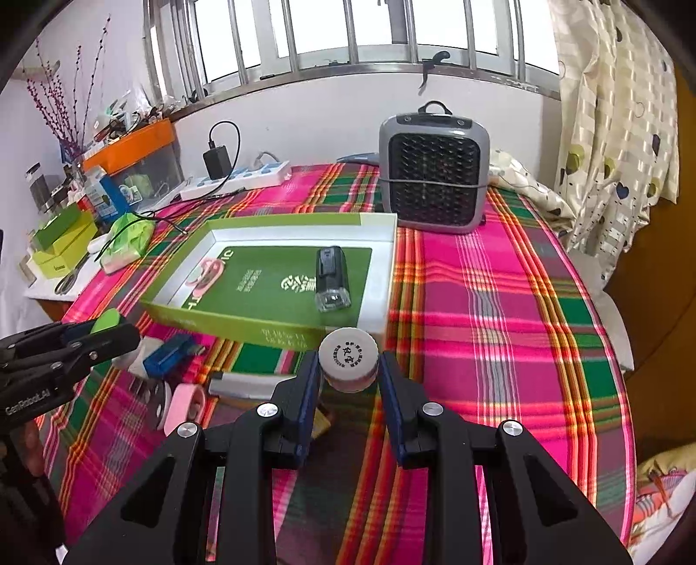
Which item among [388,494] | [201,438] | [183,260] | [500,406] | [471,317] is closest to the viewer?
[201,438]

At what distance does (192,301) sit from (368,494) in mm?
240

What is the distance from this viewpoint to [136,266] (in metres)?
0.328

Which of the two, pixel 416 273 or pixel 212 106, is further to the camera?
pixel 212 106

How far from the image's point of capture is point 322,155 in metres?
0.605

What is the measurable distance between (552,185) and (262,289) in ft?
2.563

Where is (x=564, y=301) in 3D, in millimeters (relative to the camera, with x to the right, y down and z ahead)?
(212, 9, 196)

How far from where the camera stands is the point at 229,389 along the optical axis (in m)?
0.167

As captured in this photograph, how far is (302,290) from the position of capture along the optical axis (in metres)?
0.241

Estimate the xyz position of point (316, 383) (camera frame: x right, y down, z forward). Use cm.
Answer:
(-1.2, 3.6, 10.0)

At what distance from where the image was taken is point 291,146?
59.3 cm

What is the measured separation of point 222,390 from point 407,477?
0.443 feet

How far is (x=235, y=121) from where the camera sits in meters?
0.547

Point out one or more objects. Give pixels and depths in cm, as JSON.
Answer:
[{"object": "white-capped jar", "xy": [348, 360], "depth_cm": 11.4}]

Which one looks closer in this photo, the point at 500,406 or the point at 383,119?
the point at 500,406

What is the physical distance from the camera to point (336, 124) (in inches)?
21.53

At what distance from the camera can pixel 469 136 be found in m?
0.201

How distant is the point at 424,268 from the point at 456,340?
83 mm
